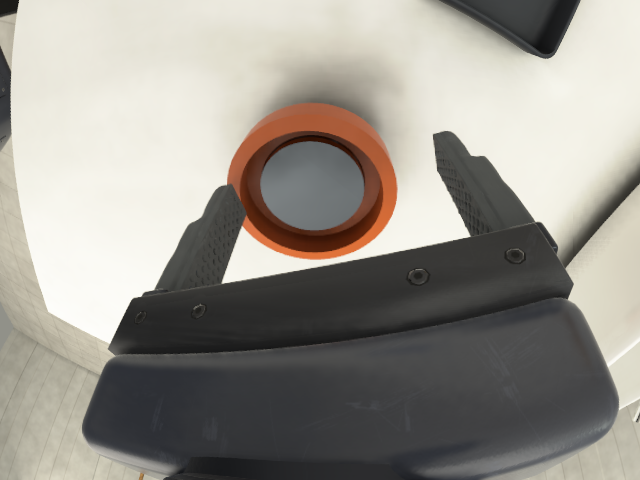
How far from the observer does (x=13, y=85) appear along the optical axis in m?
0.17

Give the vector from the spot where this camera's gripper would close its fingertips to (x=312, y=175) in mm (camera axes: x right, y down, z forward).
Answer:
(-10, -4, 25)

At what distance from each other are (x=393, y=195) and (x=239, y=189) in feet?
0.28

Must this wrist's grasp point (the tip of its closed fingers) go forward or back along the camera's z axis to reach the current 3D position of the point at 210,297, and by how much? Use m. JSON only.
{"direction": "back", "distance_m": 0.078}

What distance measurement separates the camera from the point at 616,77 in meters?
0.15

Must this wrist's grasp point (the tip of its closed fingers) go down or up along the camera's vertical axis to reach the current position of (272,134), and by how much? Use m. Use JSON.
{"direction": "up", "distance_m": 0.021}

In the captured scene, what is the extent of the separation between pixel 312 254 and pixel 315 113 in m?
0.09

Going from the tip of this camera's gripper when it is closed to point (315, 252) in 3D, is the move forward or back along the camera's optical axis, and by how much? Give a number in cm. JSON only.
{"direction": "forward", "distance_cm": 4.9}

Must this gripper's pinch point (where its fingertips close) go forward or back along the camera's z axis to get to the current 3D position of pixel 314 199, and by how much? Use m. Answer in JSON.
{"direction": "forward", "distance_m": 0.035}

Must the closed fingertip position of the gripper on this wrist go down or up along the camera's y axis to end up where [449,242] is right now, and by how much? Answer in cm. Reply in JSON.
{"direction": "down", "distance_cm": 3.2}

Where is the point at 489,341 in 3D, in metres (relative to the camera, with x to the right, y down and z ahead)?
(0.027, 0.016, 0.045)

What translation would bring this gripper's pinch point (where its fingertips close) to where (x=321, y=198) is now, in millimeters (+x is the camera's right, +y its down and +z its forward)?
(-5, 7, 35)

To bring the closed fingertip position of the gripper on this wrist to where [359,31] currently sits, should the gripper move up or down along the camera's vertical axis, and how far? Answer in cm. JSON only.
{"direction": "up", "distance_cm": 9.3}

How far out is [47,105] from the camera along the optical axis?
18.9cm

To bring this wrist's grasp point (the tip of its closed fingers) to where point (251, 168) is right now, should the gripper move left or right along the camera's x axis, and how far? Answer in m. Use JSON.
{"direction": "left", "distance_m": 0.046}

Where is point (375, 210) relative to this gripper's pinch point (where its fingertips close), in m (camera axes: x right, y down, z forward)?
(0.027, 0.014, 0.037)

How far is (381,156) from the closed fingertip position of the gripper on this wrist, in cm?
2.8

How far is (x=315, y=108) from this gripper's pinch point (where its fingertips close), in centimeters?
3.6

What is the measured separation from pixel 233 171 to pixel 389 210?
3.53 inches

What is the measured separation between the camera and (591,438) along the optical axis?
0.03m
